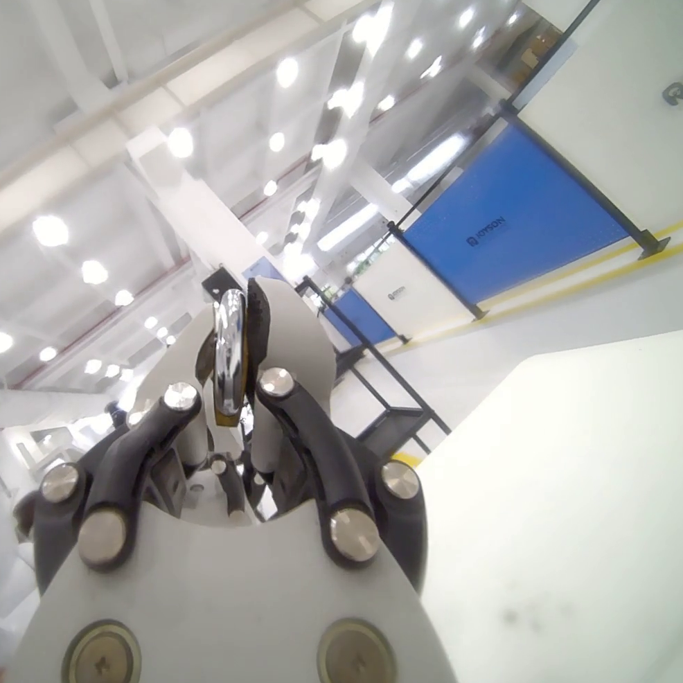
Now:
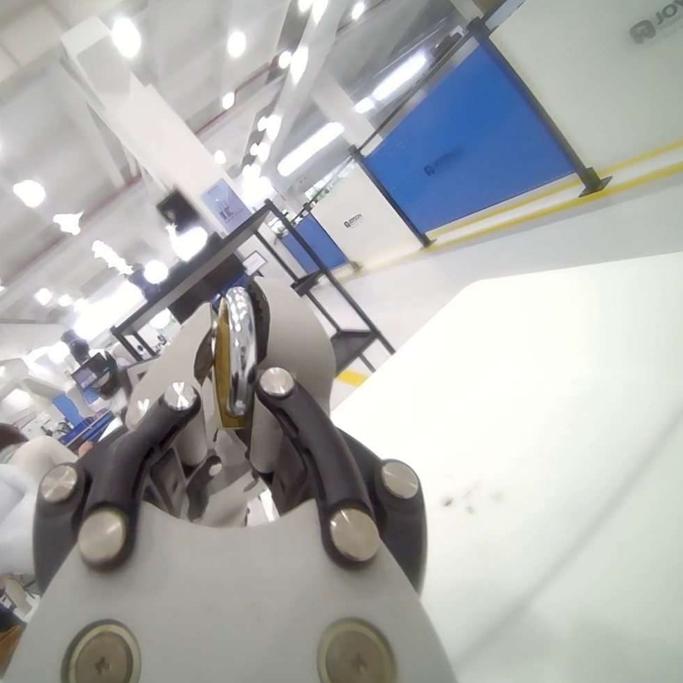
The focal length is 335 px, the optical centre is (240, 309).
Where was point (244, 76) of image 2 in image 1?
[285, 167]
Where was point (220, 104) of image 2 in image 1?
[262, 192]
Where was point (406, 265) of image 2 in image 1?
[458, 338]
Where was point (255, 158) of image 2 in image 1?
[296, 236]
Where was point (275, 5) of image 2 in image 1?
[311, 106]
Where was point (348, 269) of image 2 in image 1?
[394, 342]
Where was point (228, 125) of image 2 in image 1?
[270, 209]
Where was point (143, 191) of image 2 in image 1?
[190, 270]
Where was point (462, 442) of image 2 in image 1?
[526, 543]
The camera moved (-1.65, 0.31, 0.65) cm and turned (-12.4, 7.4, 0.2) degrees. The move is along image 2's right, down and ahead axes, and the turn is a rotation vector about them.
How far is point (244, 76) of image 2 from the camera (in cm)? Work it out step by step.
Match in image 1: (285, 167)
Lens distortion: small
Without the rotation = (285, 167) rotated by (12.4, -7.4, -0.2) degrees = (244, 73)
Shift in y = 73 - 76 = -3 px, too small to triangulate
Estimated depth ≈ 450.2 cm
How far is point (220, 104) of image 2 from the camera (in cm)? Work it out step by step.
Match in image 1: (262, 192)
Lens distortion: small
Without the rotation = (262, 192) rotated by (12.4, -7.4, -0.2) degrees = (218, 102)
Shift in x = 218 - 220 = -2 px, too small to triangulate
Estimated depth ≈ 468.8 cm
